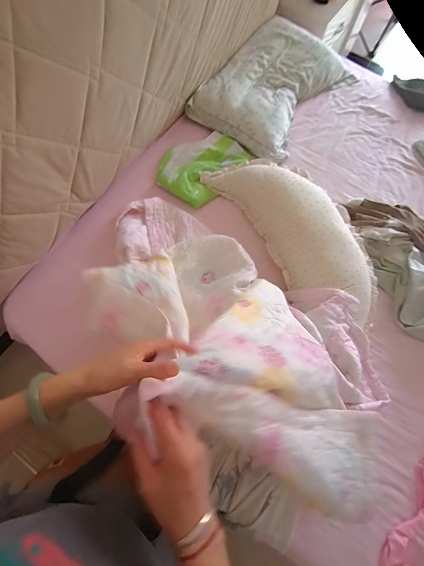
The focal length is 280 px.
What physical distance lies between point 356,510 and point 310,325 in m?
0.390

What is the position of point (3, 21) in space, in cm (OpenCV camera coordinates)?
(-43.2, -53.9, 58.3)

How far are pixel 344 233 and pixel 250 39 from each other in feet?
3.213

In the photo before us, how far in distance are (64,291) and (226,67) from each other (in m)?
1.100

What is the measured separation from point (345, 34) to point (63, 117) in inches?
72.20

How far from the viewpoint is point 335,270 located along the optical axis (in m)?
0.804

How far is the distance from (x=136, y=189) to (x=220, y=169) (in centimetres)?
32.3

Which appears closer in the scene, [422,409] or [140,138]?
[422,409]

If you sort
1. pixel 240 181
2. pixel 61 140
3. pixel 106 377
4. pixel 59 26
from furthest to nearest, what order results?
pixel 240 181
pixel 61 140
pixel 59 26
pixel 106 377

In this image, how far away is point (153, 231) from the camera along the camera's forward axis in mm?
967

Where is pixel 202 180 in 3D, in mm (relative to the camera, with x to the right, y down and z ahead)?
(-35, -379, 1043)

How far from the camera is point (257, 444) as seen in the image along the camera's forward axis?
41.7 centimetres

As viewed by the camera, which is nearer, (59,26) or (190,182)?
(59,26)

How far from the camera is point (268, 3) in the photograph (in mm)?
1208

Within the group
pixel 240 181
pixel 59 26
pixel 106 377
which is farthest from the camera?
pixel 240 181

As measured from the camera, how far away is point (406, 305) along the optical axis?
2.932 feet

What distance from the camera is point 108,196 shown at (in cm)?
104.9

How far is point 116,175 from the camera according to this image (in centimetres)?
102.3

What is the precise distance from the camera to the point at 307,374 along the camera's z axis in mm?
537

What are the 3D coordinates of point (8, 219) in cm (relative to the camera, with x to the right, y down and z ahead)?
(-54.7, -17.0, 76.0)

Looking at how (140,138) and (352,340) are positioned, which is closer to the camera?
(352,340)

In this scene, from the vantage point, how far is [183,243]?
2.958 ft

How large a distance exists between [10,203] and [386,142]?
4.468ft
